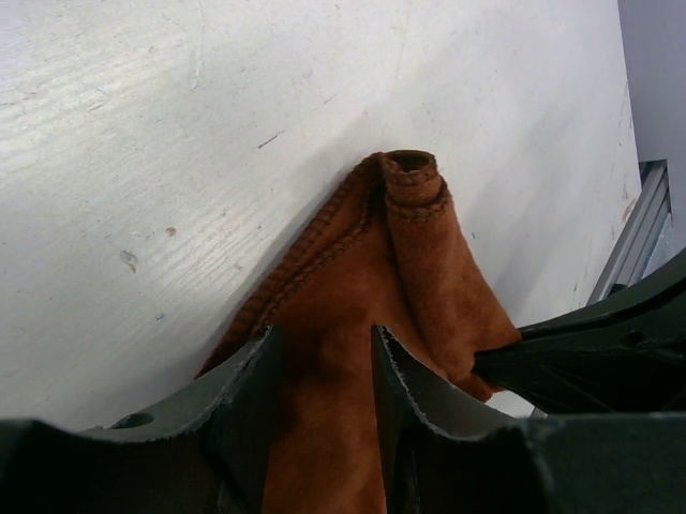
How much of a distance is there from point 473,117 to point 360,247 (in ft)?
0.380

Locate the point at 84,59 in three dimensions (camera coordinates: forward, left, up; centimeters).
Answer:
(11.2, 7.2, 5.5)

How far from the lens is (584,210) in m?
0.358

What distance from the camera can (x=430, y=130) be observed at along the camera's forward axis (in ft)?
0.695

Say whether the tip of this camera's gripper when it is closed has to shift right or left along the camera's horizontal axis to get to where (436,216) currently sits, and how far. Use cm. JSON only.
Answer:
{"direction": "right", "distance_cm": 4.3}

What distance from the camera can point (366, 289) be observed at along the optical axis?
0.594ft

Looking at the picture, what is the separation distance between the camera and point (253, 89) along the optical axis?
5.76 inches

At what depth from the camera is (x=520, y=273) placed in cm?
28.8

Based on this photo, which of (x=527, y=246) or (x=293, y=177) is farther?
(x=527, y=246)

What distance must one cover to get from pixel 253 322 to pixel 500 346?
0.137 m

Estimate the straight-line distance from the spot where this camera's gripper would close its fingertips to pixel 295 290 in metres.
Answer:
0.021

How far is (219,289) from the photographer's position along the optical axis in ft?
0.470

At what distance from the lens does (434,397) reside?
0.270 ft

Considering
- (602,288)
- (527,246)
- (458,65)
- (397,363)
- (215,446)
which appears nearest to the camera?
(215,446)

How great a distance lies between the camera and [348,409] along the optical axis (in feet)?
0.559

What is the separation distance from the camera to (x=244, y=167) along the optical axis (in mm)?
146

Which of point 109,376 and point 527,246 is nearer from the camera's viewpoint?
point 109,376

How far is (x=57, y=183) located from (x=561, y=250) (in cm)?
33.1

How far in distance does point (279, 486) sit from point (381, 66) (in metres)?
0.178

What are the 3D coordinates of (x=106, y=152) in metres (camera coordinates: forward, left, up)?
(0.118, 0.069, 0.031)

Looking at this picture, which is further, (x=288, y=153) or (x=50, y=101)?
(x=288, y=153)

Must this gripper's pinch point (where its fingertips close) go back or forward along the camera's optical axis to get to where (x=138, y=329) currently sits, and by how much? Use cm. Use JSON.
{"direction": "back", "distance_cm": 2.2}

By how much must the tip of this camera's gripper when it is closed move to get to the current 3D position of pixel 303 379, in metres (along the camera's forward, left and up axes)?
(0.014, 0.010, -0.022)

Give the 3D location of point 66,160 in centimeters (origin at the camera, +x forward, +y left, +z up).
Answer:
(11.1, 7.6, 2.7)

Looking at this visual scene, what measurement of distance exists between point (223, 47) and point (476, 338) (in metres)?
0.174

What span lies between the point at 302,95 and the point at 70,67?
7.6 cm

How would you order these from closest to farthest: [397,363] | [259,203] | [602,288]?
[397,363] → [259,203] → [602,288]
